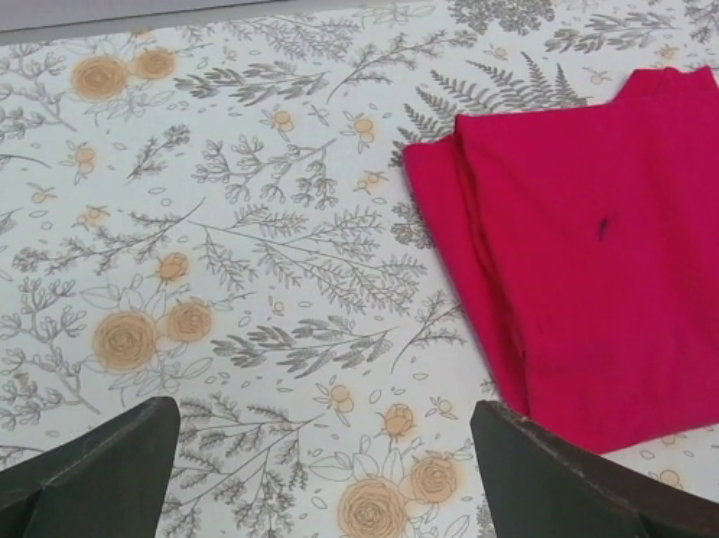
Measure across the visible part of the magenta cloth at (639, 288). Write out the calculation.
Real size ≈ 21.9 cm
Endpoints: (590, 107), (678, 430)
Size in the image = √((678 - 590)² + (430 - 107)²) = 335 px
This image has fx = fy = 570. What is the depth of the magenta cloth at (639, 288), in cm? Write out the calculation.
Distance from the camera = focal length · real size / size in the image = 570 · 21.9 / 335 = 37.3 cm
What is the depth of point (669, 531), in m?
0.07
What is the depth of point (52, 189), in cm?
37.8
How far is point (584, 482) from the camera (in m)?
0.09
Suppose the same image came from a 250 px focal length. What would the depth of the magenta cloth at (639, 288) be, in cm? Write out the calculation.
Distance from the camera = focal length · real size / size in the image = 250 · 21.9 / 335 = 16.3 cm
